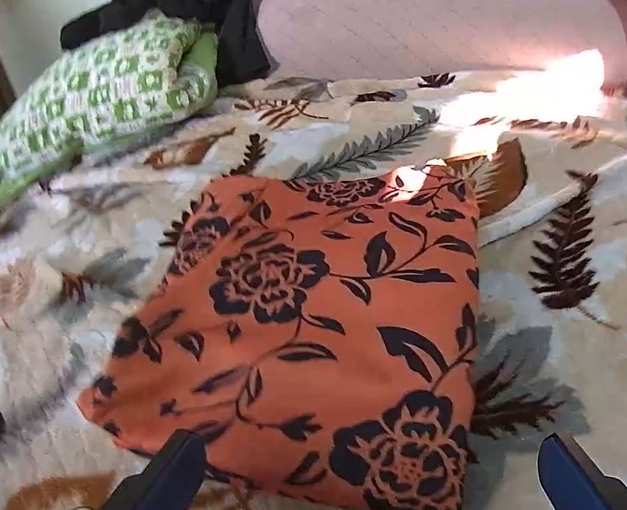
The camera sees pixel (73, 329) at a depth of 347mm.
The camera sees pixel (534, 476) at a depth of 179mm.
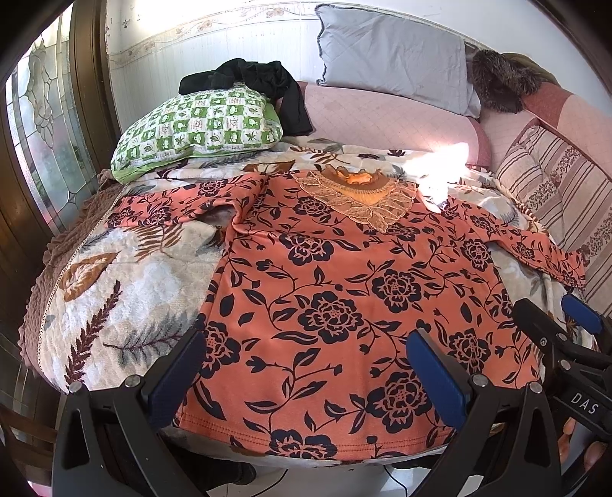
The camera sees pixel (352, 330) at a depth of 259mm.
The camera sees pixel (453, 378) at a depth of 66mm.
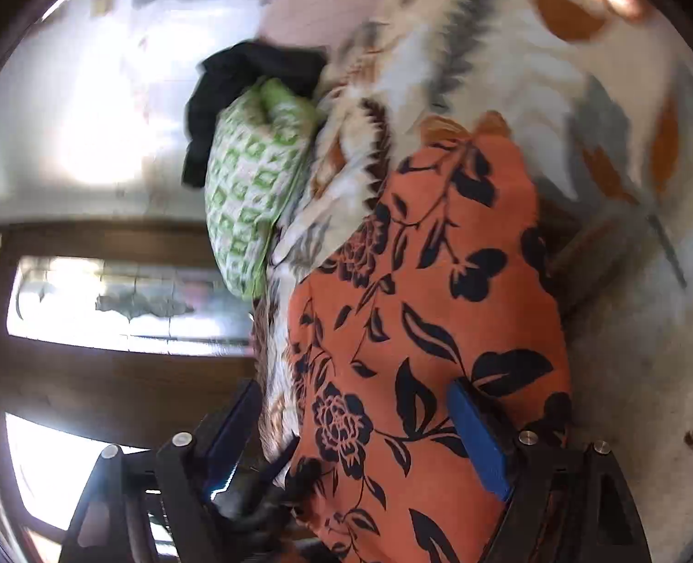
The camera sees pixel (391, 540) at a depth of 100mm.
The camera sees pixel (410, 314) at a depth of 129mm.
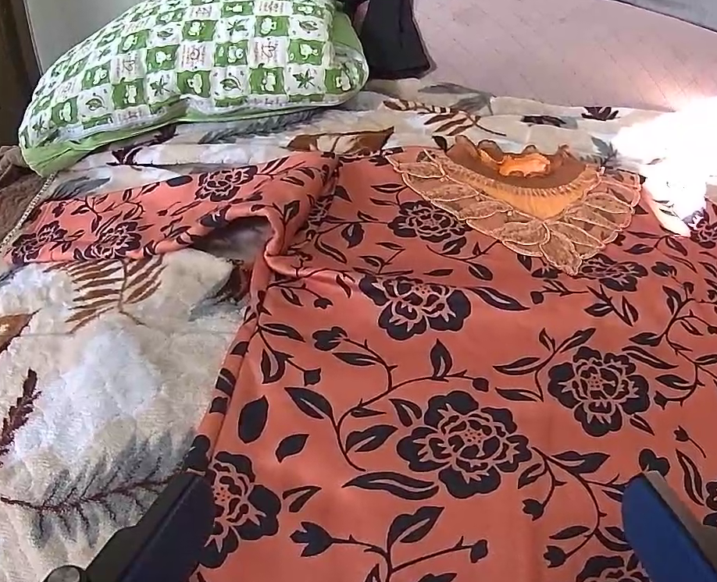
The camera sees pixel (286, 232) at a depth of 376mm.
The camera sees pixel (683, 214) at a depth of 439mm.
